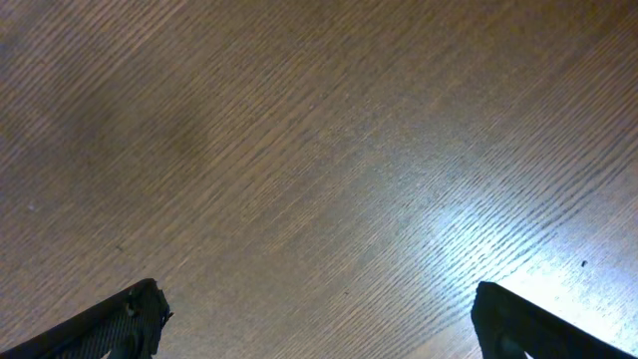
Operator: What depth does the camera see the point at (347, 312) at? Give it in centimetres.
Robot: 21.3 centimetres
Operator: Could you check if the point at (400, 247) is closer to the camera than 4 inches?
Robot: no
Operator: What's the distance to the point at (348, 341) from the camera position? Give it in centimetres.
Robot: 21.5 centimetres
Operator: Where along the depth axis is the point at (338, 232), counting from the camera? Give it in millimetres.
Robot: 205 millimetres
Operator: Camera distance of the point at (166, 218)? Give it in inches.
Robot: 7.5 inches
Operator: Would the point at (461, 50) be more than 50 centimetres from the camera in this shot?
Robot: no
